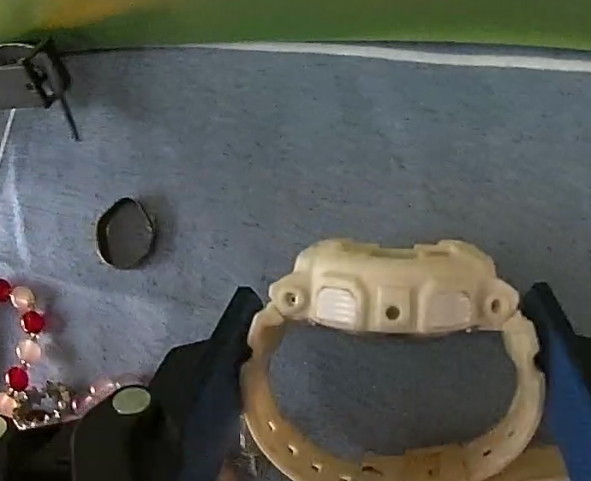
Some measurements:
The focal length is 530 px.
1. From where this photo was taken, how far away is the cream watch at (387,299)? Reply in plain English.
Roughly 0.092 m.
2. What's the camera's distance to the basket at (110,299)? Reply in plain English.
I'd need a view that shows the basket, and this one doesn't.
